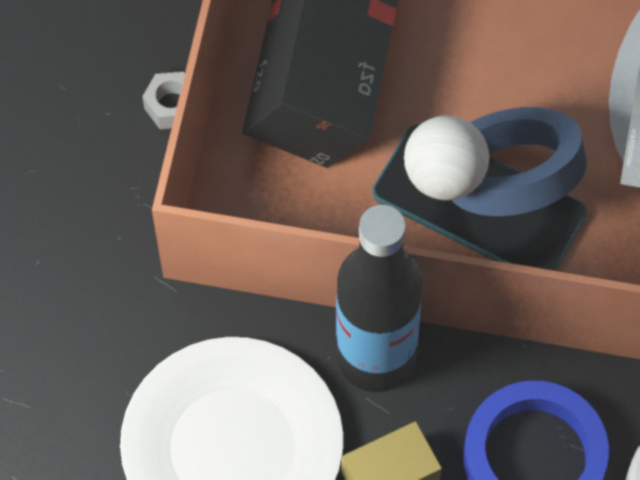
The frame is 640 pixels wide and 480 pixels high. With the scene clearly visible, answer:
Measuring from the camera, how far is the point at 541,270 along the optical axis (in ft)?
5.299

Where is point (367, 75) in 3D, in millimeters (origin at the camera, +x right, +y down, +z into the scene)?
(36, -125, 1738)

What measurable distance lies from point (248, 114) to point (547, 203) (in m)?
0.243

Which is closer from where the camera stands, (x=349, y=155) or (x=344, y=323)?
(x=344, y=323)

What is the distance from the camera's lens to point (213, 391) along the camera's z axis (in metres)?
1.702

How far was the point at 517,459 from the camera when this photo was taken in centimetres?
168.3

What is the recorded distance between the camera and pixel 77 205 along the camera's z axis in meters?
1.772

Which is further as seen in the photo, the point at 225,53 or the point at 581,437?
the point at 225,53

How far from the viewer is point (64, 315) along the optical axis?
1.733 meters

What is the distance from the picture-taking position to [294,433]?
168.7cm

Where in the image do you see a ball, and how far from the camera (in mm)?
(446, 157), 1647 mm

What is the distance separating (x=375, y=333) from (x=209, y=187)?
0.785 feet

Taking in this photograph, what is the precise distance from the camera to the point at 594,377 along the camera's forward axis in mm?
1709

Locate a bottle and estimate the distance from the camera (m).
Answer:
(378,305), 1.569 m

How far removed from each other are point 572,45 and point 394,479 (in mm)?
405

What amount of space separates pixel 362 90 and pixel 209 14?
0.129 metres

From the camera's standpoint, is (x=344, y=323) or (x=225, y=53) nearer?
(x=344, y=323)

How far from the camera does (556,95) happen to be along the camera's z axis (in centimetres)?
180.6

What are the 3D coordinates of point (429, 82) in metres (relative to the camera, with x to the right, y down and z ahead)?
(0.087, -0.125, 1.812)
